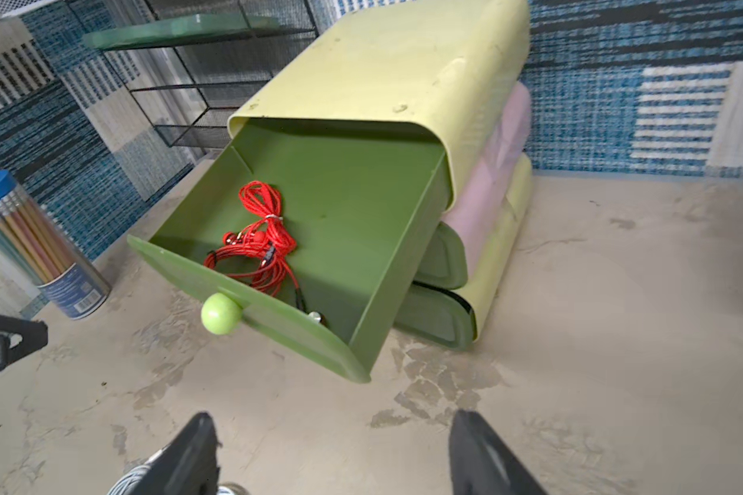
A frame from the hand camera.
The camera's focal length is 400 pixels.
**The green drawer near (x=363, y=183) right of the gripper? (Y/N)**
Y

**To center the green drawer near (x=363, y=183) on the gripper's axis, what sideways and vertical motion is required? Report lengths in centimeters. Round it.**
Move the gripper 2 centimeters to the right and 4 centimeters down.

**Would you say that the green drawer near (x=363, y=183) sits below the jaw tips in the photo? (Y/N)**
N.

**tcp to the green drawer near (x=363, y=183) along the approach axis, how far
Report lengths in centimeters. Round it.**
24 centimeters or so.

